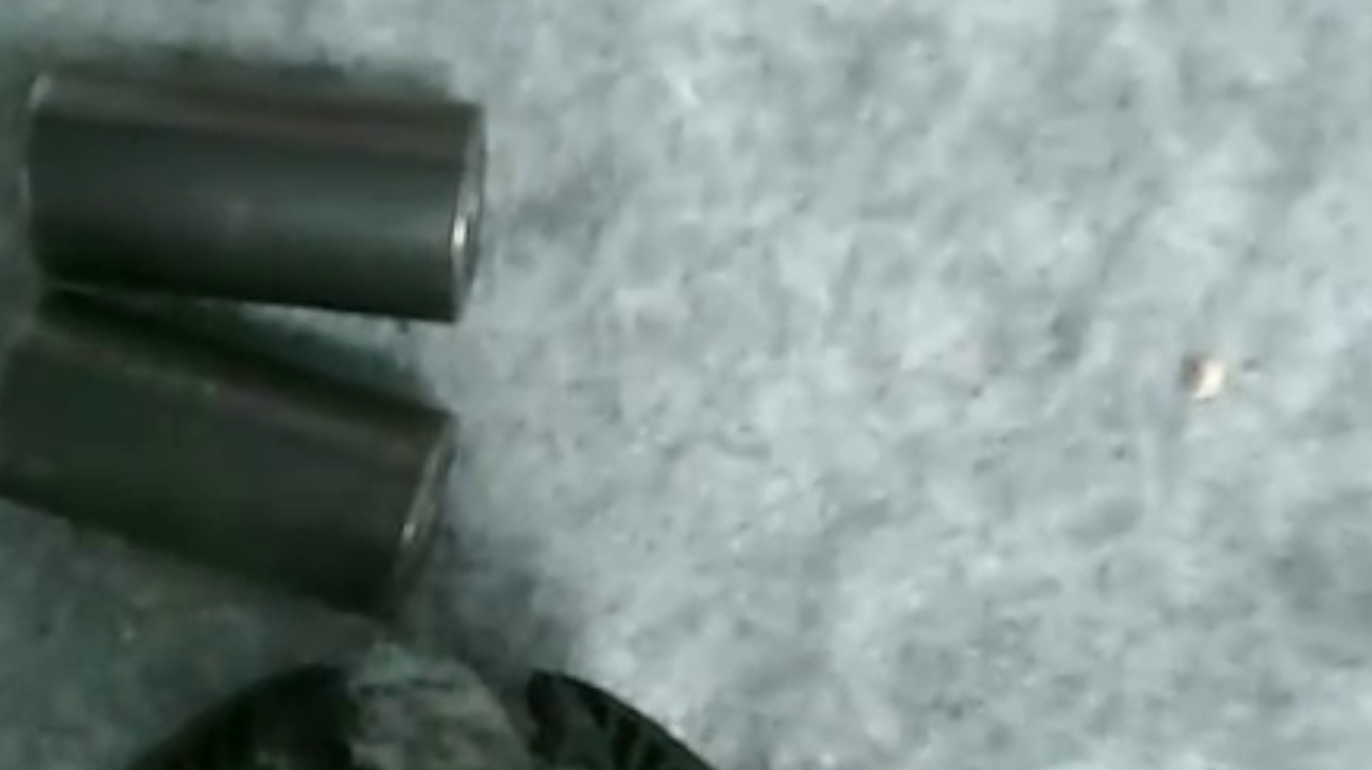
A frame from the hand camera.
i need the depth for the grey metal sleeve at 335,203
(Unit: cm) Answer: About 10.4 cm
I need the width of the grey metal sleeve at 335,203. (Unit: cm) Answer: About 1.5 cm
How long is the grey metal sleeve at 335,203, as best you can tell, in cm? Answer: About 3.4 cm
